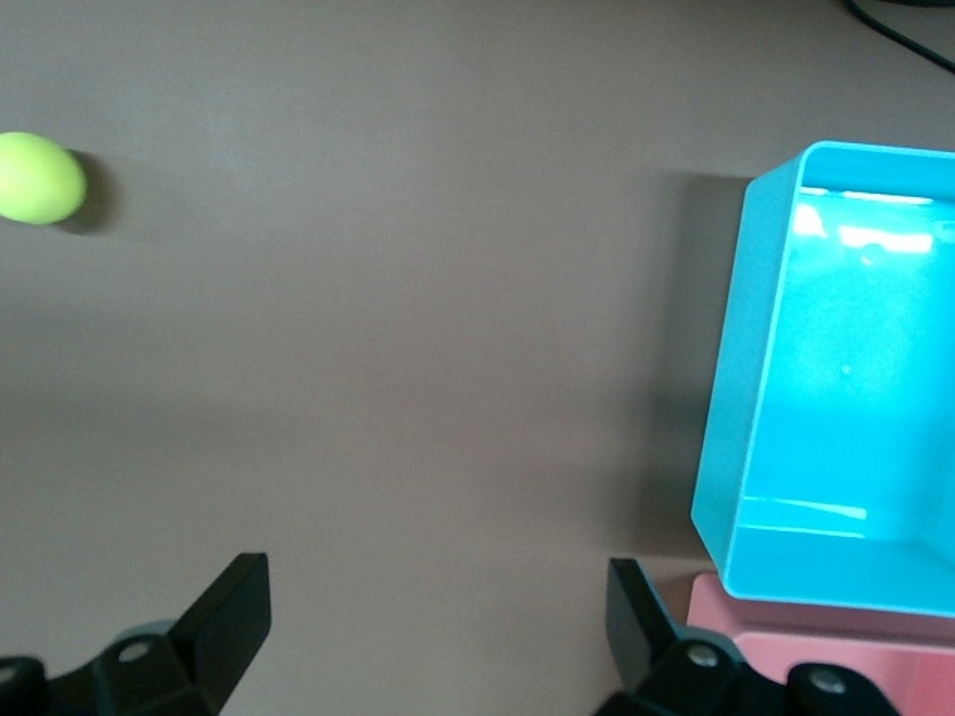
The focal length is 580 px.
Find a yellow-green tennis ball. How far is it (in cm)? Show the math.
Pixel: (41, 178)
Endpoints: (43, 137), (43, 223)
Apparent span = 223 - 137 = 86 px
True span ~ 6.2 cm
Distance from the camera = focal length * true span / apparent span = 580 * 6.2 / 86 = 41.8 cm
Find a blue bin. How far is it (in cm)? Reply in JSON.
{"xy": [824, 500], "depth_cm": 50.7}
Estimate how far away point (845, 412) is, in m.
0.492
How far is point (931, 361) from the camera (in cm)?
48.3
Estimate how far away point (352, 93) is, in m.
0.450
